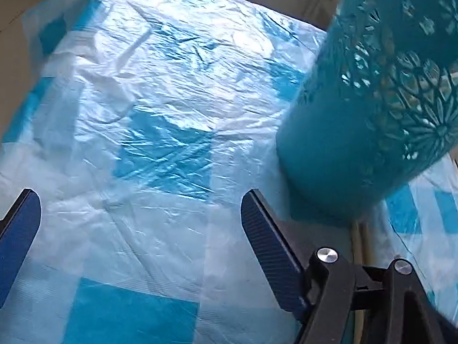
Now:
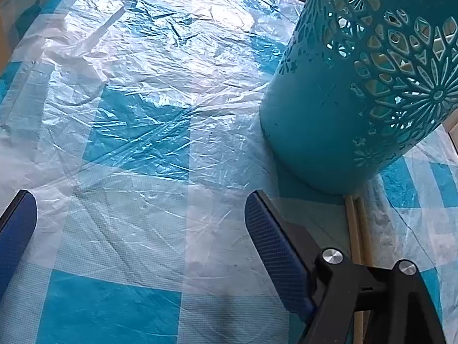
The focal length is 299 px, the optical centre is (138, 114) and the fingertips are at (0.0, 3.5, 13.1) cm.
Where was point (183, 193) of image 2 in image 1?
[203, 211]
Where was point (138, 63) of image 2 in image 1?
[164, 85]
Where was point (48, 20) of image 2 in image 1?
[77, 37]
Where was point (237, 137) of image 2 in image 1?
[254, 161]
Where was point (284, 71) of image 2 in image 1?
[302, 102]
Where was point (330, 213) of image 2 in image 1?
[336, 235]
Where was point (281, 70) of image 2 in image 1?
[300, 100]
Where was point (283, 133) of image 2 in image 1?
[297, 159]
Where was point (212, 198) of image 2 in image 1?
[230, 217]
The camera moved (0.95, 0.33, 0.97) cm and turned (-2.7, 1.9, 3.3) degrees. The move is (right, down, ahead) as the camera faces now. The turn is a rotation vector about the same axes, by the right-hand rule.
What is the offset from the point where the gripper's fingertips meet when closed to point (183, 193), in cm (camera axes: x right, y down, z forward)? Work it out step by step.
Match in image 1: (203, 211)
Lens distortion: too large to triangulate
Depth by eye ~ 13.6 cm
Right of the camera = (x - centre x) * depth / focal length = (183 - 138) * 13.6 / 299 = 2.0 cm
Down from the camera = (y - centre y) * depth / focal length = (193 - 114) * 13.6 / 299 = 3.6 cm
Offset = (right, down, depth) - fingertips = (2.0, 3.6, 13.6) - (0.0, 3.5, 13.1) = (2.0, 0.1, 0.5) cm
Between the fingers? maybe
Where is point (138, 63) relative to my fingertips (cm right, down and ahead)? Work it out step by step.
Match in image 1: (164, 85)
Lens distortion: small
With the camera's turn undone = (164, 85) rotated by (2.7, -1.9, -3.3) degrees = (152, 70)
Parallax in x = 152 - 138 = 14 px
Pixels from centre = 152 - 138 = 14 px
Depth = (focal length * move right - pixels from centre * move ahead) / parallax = (299 * 0.95 - 14 * 0.97) / 14 = (284.05 - 13.58) / 14 = 270.47 / 14 = 19.3 cm
Right of the camera = (x - centre x) * depth / focal length = (138 - 138) * 19.3 / 299 = 0.0 cm
Down from the camera = (y - centre y) * depth / focal length = (63 - 114) * 19.3 / 299 = -3.3 cm
Offset = (right, down, depth) - fingertips = (0.0, -3.3, 19.3) - (0.0, 3.5, 13.1) = (0.0, -6.8, 6.2) cm
Between the fingers? no
